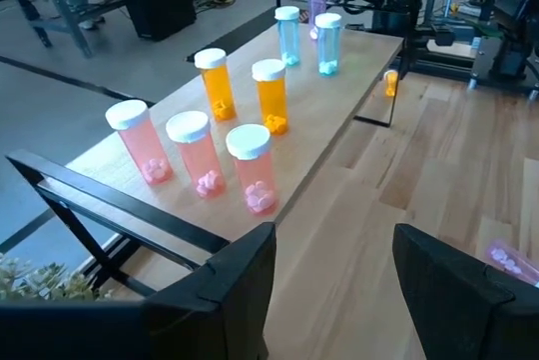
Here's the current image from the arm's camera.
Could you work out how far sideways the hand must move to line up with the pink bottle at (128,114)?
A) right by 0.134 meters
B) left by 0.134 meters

B

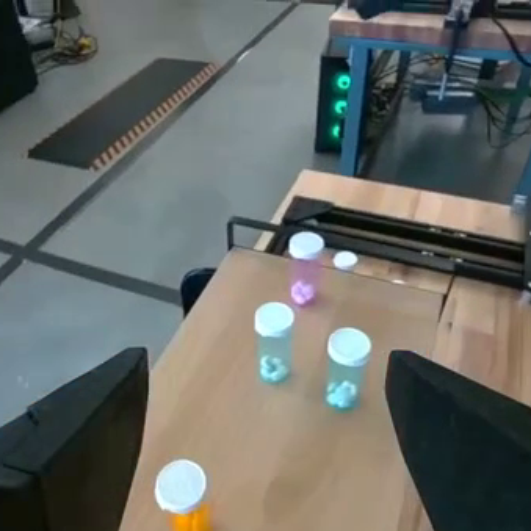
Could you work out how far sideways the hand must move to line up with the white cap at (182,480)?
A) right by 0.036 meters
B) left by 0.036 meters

B

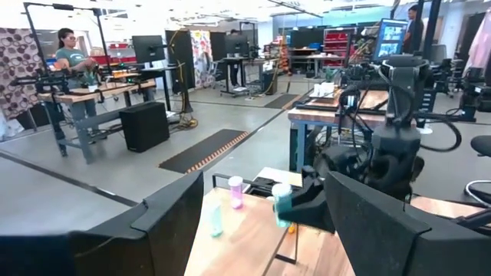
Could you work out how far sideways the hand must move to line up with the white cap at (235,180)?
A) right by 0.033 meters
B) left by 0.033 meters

B

